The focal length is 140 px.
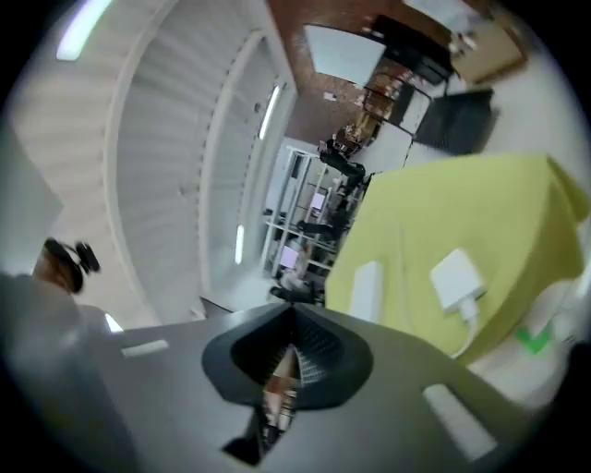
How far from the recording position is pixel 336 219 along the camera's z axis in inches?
93.02

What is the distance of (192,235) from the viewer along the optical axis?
2.350 m

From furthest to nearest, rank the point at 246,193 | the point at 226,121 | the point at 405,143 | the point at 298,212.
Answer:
the point at 298,212, the point at 246,193, the point at 226,121, the point at 405,143

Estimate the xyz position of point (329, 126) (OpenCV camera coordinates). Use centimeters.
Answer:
(126.2, -396.1, 424.2)

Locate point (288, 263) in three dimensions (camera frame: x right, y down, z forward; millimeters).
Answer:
(-152, 738, 3486)

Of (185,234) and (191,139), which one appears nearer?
(191,139)

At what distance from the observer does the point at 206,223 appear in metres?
2.381

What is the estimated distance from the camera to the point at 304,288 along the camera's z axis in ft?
8.049

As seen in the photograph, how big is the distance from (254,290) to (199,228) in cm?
232.2

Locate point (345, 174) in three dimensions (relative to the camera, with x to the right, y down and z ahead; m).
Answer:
(0.834, -0.987, 2.087)

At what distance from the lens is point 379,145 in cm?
251.5

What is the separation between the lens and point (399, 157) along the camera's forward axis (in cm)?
165.8

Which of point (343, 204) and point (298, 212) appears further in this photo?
point (298, 212)

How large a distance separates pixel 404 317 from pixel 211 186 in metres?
2.778

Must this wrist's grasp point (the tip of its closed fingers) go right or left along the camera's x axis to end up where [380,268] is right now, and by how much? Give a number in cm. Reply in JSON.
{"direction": "right", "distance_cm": 21.2}

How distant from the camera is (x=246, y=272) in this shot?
435.0 centimetres

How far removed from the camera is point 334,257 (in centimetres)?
317.8

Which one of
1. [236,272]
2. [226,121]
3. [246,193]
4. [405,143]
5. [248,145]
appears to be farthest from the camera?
[236,272]

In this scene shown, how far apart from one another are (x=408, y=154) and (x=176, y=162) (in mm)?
3261

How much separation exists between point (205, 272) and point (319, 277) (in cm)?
262.8

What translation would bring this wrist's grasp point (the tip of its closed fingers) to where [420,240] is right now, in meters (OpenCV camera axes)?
(0.239, -0.042, 0.098)

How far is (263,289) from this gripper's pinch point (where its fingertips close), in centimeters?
423.2

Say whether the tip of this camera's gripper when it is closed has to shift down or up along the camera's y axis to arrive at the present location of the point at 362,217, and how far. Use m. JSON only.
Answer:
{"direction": "up", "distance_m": 0.124}

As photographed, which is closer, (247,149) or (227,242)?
(247,149)

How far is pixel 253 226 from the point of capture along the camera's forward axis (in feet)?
14.327

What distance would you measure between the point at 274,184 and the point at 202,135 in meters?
4.336

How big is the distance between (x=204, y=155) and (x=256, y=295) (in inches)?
138.93
